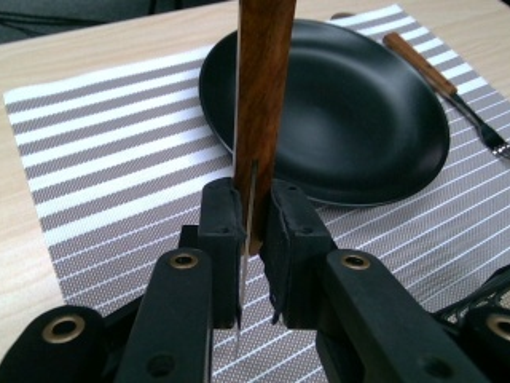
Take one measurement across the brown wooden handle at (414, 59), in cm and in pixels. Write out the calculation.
Real span ≈ 9.3 cm
Edge pixels: (388, 36), (452, 93)
Span in pixels = sqrt((452 - 388)^2 + (93 - 36)^2) = 86 px
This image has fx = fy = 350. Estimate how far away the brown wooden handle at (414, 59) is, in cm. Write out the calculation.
Distance = focal length * real span / span in pixels = 350 * 9.3 / 86 = 37.8 cm
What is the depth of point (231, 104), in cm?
29.0
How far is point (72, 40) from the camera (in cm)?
33.0
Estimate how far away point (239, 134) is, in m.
0.090
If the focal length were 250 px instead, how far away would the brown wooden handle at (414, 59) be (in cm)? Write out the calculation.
Distance = focal length * real span / span in pixels = 250 * 9.3 / 86 = 27.0 cm
